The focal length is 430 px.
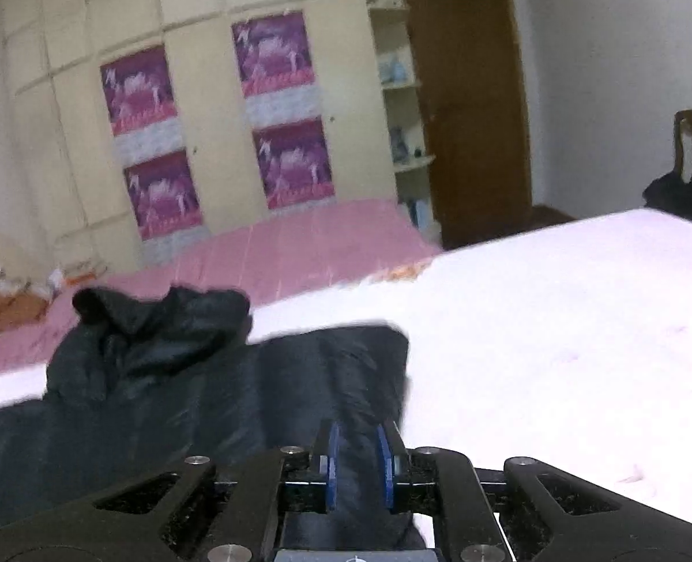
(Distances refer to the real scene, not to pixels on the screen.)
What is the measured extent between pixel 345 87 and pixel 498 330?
6.760 ft

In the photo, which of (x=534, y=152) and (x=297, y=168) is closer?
(x=297, y=168)

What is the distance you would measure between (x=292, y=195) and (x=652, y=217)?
6.302 feet

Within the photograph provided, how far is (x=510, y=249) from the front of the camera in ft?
1.970

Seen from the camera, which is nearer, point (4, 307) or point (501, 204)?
point (4, 307)

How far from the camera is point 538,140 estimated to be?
2.868 meters

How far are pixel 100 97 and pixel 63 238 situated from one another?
0.832 meters

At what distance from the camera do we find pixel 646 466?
23.1 cm

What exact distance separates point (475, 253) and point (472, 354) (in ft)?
0.812

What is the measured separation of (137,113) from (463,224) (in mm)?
2261

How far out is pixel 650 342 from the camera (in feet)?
1.160

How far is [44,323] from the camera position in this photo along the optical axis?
1.429 meters

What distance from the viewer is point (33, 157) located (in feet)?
6.292

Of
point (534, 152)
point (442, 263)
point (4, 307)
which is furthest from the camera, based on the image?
point (534, 152)

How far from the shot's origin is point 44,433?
1.172ft

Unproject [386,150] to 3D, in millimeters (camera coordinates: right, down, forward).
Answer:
(217, -734, 2334)

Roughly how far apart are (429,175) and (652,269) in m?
2.469

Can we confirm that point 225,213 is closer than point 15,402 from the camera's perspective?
No

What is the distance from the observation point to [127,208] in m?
2.176

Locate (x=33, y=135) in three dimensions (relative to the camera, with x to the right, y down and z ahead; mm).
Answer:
(-1755, -881, 1875)

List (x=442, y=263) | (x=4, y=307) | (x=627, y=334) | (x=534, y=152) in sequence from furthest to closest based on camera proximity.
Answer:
1. (x=534, y=152)
2. (x=4, y=307)
3. (x=442, y=263)
4. (x=627, y=334)

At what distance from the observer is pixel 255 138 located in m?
2.193

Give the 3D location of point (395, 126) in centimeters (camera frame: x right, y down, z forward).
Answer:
(31.5, -101.2, 268.3)
